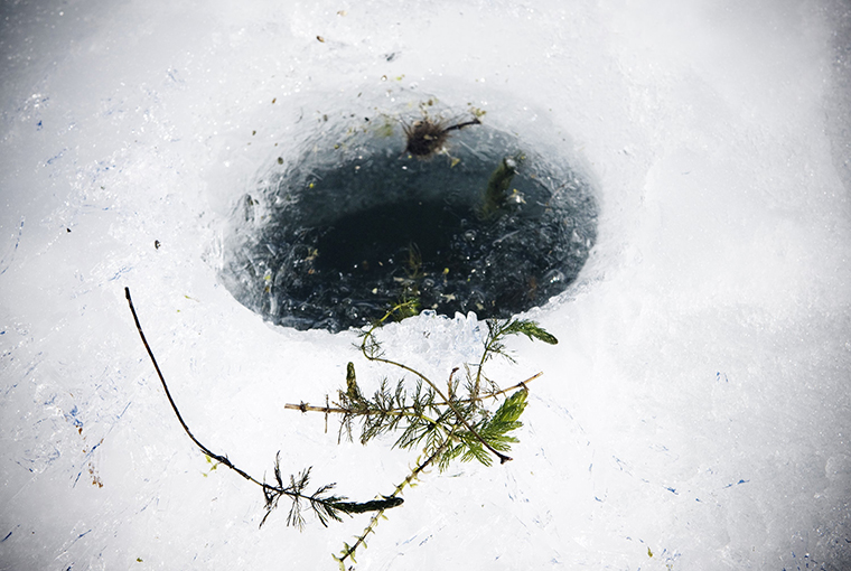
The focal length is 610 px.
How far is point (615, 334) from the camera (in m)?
0.338
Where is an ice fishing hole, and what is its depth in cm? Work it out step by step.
Location: (407, 224)
Endpoints: (225, 244), (595, 207)
Size in the image = √((595 − 225)² + (244 − 207)²) = 372 px
Real size ≈ 25.8 cm
Distance = focal length × real size / size in the image = 610 × 25.8 / 372 = 42.3 cm
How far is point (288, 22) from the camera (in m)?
0.377
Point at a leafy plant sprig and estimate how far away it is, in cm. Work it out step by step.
Location: (432, 409)
Endpoints: (340, 436), (555, 342)
Size in the image = √((555 − 340)² + (436 − 342)²) = 235 px
Real size ≈ 11.6 cm
Distance = focal length × real size / size in the image = 610 × 11.6 / 235 = 30.1 cm
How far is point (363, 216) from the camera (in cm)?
43.8
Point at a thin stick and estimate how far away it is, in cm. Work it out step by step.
Location: (171, 400)
Endpoints: (124, 288), (259, 485)
Size in the image = √((259 − 124)² + (485 − 288)²) = 239 px
Real size ≈ 11.1 cm
Distance = focal length × real size / size in the image = 610 × 11.1 / 239 = 28.3 cm
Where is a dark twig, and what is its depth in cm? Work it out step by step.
Location: (272, 492)
Endpoints: (124, 295), (337, 518)
Size in the image = √((337 − 124)² + (518 − 295)²) = 308 px
Real size ≈ 14.7 cm
Distance = focal length × real size / size in the image = 610 × 14.7 / 308 = 29.1 cm
